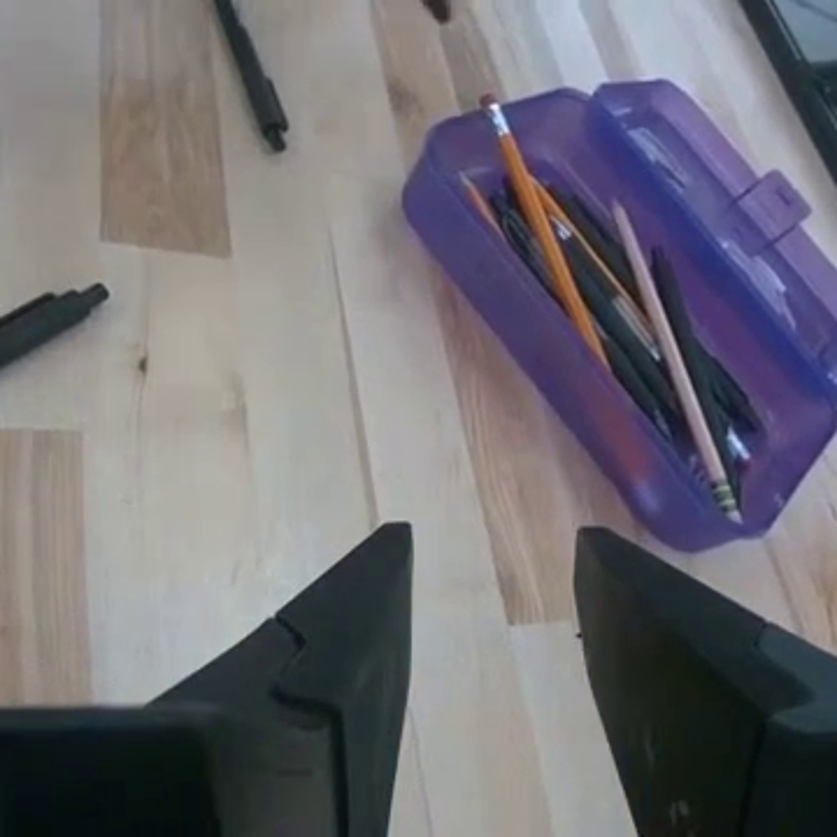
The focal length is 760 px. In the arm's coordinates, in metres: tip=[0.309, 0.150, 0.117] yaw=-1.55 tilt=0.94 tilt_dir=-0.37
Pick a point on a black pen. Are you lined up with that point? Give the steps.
Black pen: pixel (47, 315)
Spot straight below the gripper: (240, 685)
Gap right in the image ≈ -0.075 m
Gap up in the image ≈ 0.105 m
Image right, in the arm's axes = (cos(yaw), sin(yaw)) = (cos(-1.55), sin(-1.55)) = (0.021, -1.000)
Image up, in the arm's axes = (-sin(yaw), cos(yaw)) = (1.000, 0.021)
Move = gap right × image right + gap up × image up = -0.075 × (0.021, -1.000) + 0.105 × (1.000, 0.021) = (0.103, 0.077) m
Target = tip + move = (0.309, 0.150) + (0.103, 0.077) = (0.412, 0.227) m
Length of the move = √(0.103² + 0.077²) = 0.129 m
Lined up (within 0.02 m)? 0.129 ≥ 0.02, so no
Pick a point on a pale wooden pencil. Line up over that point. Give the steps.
Pale wooden pencil: pixel (694, 415)
Spot straight below the gripper: (240, 685)
Gap right in the image ≈ 0.190 m
Gap up in the image ≈ 0.129 m
Image right, in the arm's axes = (cos(yaw), sin(yaw)) = (cos(-1.55), sin(-1.55)) = (0.021, -1.000)
Image up, in the arm's axes = (-sin(yaw), cos(yaw)) = (1.000, 0.021)
Move = gap right × image right + gap up × image up = 0.190 × (0.021, -1.000) + 0.129 × (1.000, 0.021) = (0.133, -0.187) m
Target = tip + move = (0.309, 0.150) + (0.133, -0.187) = (0.442, -0.037) m
Length of the move = √(0.133² + (-0.187)²) = 0.229 m
Lined up before the move (within 0.02 m)? 0.229 ≥ 0.02, so no
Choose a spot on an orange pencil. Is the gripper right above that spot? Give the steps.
Orange pencil: pixel (559, 275)
Spot straight below the gripper: (240, 685)
Gap right in the image ≈ 0.116 m
Gap up in the image ≈ 0.179 m
Image right, in the arm's axes = (cos(yaw), sin(yaw)) = (cos(-1.55), sin(-1.55)) = (0.021, -1.000)
Image up, in the arm's axes = (-sin(yaw), cos(yaw)) = (1.000, 0.021)
Move = gap right × image right + gap up × image up = 0.116 × (0.021, -1.000) + 0.179 × (1.000, 0.021) = (0.181, -0.112) m
Target = tip + move = (0.309, 0.150) + (0.181, -0.112) = (0.490, 0.038) m
Length of the move = √(0.181² + (-0.112)²) = 0.213 m
Lined up (within 0.02 m)? 0.213 ≥ 0.02, so no
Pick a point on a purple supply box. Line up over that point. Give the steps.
Purple supply box: pixel (587, 161)
Spot straight below the gripper: (240, 685)
Gap right in the image ≈ 0.154 m
Gap up in the image ≈ 0.279 m
Image right, in the arm's axes = (cos(yaw), sin(yaw)) = (cos(-1.55), sin(-1.55)) = (0.021, -1.000)
Image up, in the arm's axes = (-sin(yaw), cos(yaw)) = (1.000, 0.021)
Move = gap right × image right + gap up × image up = 0.154 × (0.021, -1.000) + 0.279 × (1.000, 0.021) = (0.282, -0.148) m
Target = tip + move = (0.309, 0.150) + (0.282, -0.148) = (0.591, 0.002) m
Length of the move = √(0.282² + (-0.148)²) = 0.318 m
Lined up before the move (within 0.02 m)? 0.318 ≥ 0.02, so no
